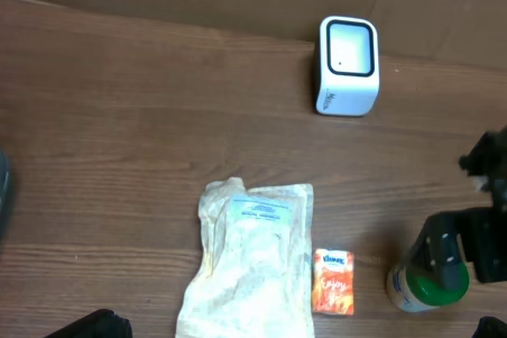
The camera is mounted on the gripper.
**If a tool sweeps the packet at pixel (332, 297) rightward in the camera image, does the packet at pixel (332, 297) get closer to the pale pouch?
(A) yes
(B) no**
B

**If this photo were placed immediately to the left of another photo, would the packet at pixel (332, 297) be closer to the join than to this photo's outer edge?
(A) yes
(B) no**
A

